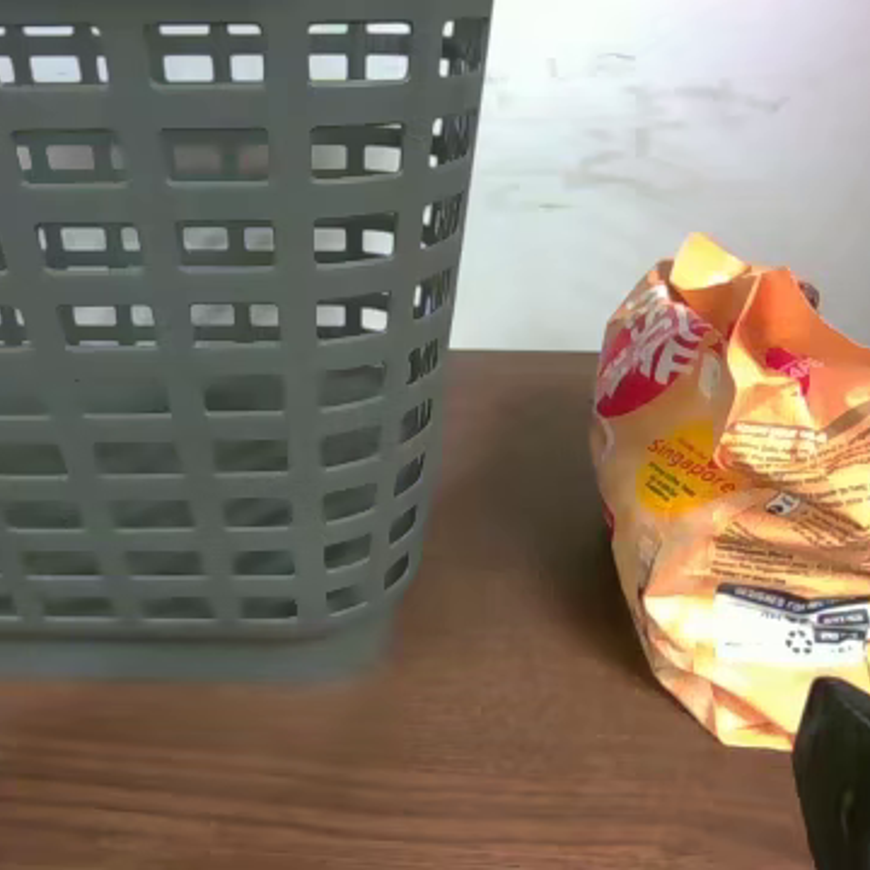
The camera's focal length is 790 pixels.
### Which way must you shift to be aligned with the basket @ x=117, y=460: left or right?
left

### Tell me whether the jaws would still fall short of the basket @ x=117, y=460 once pushed 6 cm along their axis. (Y/N)
Y

### Give me the fingertip distance to the orange spaghetti pack @ x=760, y=421. Round it.
20 cm

